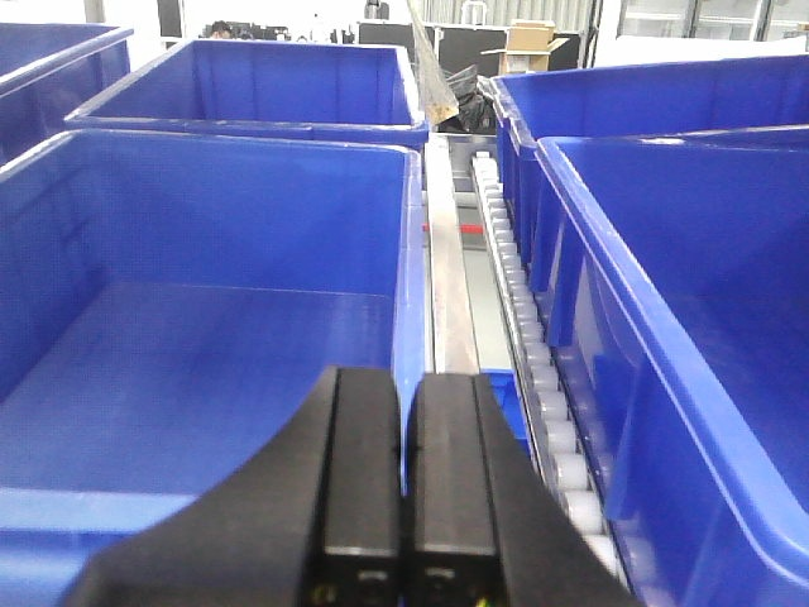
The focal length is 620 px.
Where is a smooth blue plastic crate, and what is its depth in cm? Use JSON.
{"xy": [218, 87], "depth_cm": 102.5}
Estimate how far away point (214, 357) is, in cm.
55.0
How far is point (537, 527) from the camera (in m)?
0.08
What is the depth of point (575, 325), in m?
0.53
